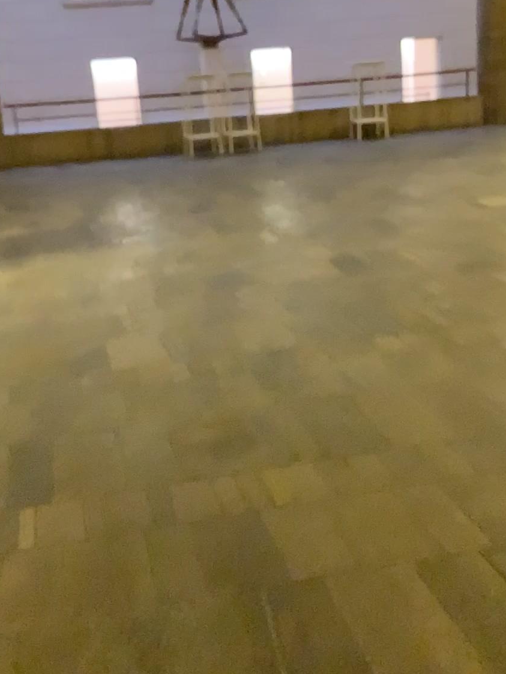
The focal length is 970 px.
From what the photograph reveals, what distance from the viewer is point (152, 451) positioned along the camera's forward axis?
11.8 feet

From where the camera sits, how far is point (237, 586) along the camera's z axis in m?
2.66

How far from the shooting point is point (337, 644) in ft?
7.78

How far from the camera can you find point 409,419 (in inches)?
148

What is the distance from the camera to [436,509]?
3017 millimetres

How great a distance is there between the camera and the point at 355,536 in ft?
9.45

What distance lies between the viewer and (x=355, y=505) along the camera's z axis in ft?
10.1
